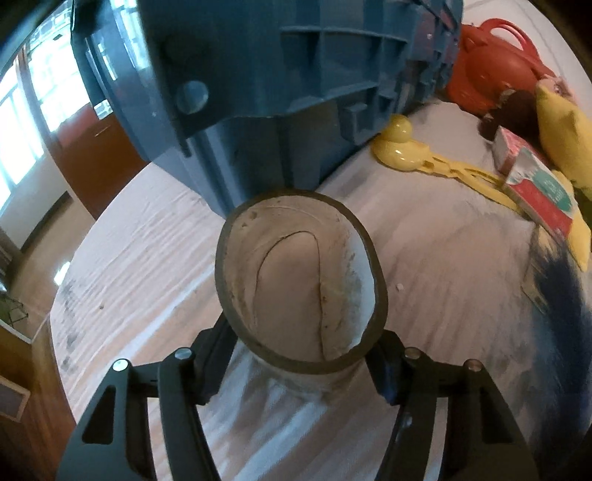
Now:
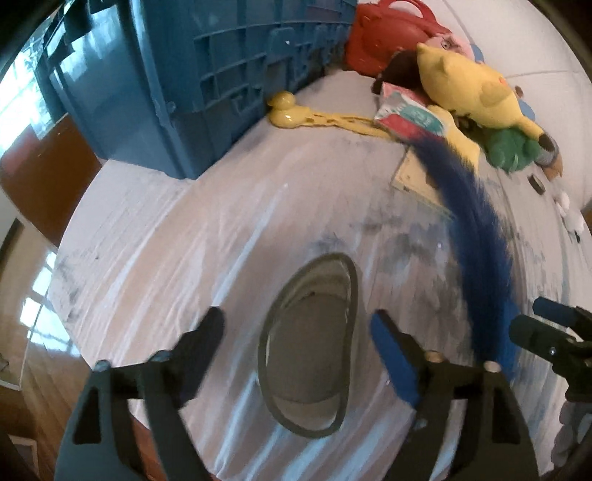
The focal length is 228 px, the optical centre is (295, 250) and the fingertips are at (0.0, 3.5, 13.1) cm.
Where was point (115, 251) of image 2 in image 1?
[121, 311]
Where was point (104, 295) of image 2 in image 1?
[101, 369]
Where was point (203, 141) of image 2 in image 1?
[274, 167]
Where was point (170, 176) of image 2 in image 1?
[216, 213]
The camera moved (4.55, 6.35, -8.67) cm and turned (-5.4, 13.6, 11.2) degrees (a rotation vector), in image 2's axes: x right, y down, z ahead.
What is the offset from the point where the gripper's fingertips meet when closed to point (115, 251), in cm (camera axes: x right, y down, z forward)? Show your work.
Match in image 1: (121, 311)
Lens distortion: too large to triangulate
Estimated depth ~ 19.1 cm
Right of the camera ~ -19.7 cm
Down from the camera ~ 0.1 cm
Offset = (right, down, depth) - fingertips = (-19.7, 0.1, 19.1) - (0.0, 3.5, 13.1) = (-19.7, -3.4, 6.0) cm
Would closing now pinch that exact spot? no
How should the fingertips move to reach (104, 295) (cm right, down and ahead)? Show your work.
Match in image 1: (101, 369)
Lens distortion: too large to triangulate
Estimated depth ~ 16.6 cm
Right of the camera ~ -19.3 cm
Down from the camera ~ 4.5 cm
Offset = (right, down, depth) - fingertips = (-19.3, 4.5, 16.6) - (0.0, 3.5, 13.1) = (-19.3, 1.0, 3.5) cm
Would closing now pinch that exact spot? no
